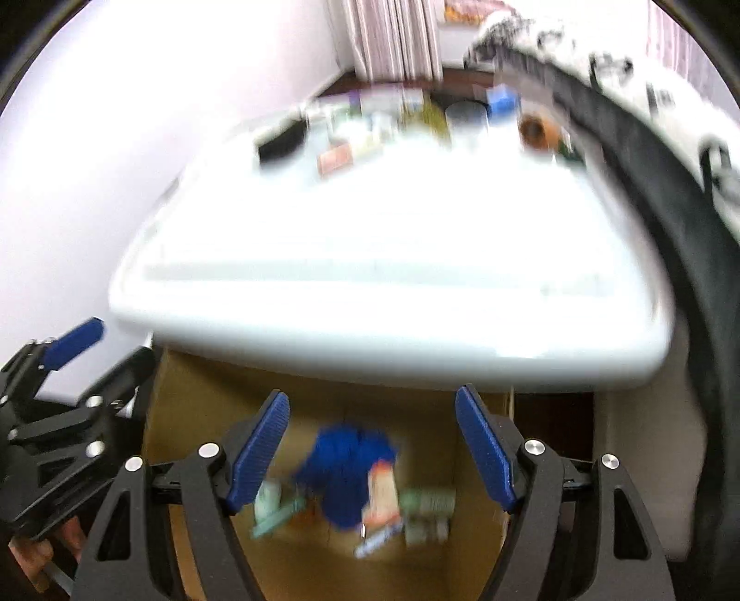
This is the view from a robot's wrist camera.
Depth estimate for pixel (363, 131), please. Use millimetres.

302 mm.

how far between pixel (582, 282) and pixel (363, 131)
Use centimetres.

30.0 cm.

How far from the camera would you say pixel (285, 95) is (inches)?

35.7 in.

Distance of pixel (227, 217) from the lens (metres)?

0.272 m.

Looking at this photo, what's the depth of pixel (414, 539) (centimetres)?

35.3 cm.

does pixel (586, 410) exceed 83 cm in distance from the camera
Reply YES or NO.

NO.

